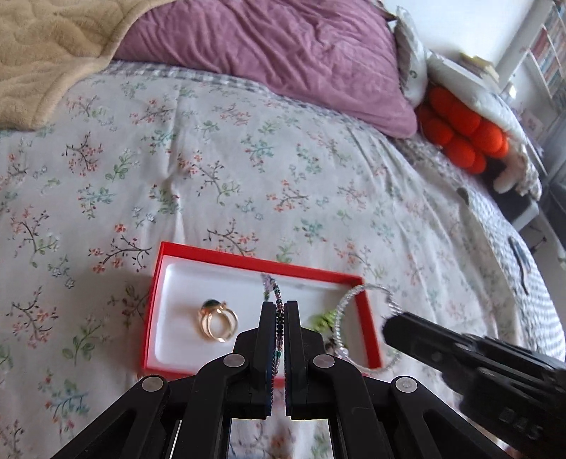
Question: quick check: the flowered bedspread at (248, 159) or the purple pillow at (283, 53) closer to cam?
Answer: the flowered bedspread

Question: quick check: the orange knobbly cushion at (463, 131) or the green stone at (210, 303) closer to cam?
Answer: the green stone

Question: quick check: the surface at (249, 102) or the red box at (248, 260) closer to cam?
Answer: the red box at (248, 260)

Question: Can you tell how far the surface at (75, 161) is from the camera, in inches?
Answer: 9.0 in

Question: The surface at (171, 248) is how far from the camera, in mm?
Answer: 180 mm

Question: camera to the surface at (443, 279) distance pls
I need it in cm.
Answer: 37.5 cm

